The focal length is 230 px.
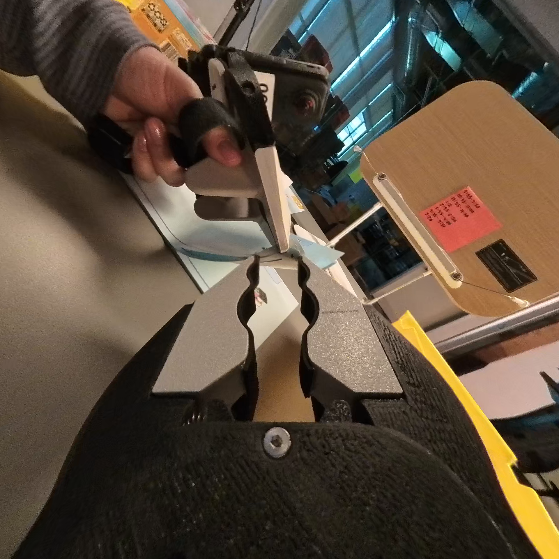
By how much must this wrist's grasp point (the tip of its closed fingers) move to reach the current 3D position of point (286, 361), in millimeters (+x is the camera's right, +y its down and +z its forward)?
(7, 89, 61)

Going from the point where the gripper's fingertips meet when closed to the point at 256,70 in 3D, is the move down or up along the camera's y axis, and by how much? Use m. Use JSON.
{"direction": "up", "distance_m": 0.158}

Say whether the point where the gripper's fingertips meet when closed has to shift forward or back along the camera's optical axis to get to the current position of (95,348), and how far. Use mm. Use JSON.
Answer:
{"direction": "back", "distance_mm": 40}

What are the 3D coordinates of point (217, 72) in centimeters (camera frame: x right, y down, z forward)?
(-4.3, -14.4, 16.3)

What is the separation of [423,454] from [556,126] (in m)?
4.579

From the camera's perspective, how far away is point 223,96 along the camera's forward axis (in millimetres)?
165

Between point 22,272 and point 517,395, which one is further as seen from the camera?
point 517,395

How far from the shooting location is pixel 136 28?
0.477 feet

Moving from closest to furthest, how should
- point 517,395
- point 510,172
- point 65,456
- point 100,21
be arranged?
1. point 65,456
2. point 100,21
3. point 510,172
4. point 517,395

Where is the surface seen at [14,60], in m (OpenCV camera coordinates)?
(-0.154, -0.128, 0.137)

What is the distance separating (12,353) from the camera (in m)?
0.092

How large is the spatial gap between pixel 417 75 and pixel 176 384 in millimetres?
6262

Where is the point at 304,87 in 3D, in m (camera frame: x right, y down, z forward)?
(0.021, -0.164, 0.201)

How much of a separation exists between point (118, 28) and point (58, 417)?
206 millimetres

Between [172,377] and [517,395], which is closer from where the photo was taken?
[172,377]

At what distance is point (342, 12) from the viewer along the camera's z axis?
11.518 feet

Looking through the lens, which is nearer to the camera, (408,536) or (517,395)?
(408,536)

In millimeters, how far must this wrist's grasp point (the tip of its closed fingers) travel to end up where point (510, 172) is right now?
418

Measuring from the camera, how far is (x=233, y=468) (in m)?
0.046

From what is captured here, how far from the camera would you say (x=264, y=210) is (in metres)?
0.164

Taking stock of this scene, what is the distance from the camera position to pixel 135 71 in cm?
14.5

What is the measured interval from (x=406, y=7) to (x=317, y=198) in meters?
3.378

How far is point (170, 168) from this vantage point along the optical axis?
0.545 ft

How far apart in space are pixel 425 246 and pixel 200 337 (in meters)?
0.375

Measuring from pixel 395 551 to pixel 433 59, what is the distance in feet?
18.726

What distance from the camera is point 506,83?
294.0 centimetres

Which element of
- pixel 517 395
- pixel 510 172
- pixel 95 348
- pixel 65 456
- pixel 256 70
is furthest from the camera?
pixel 517 395
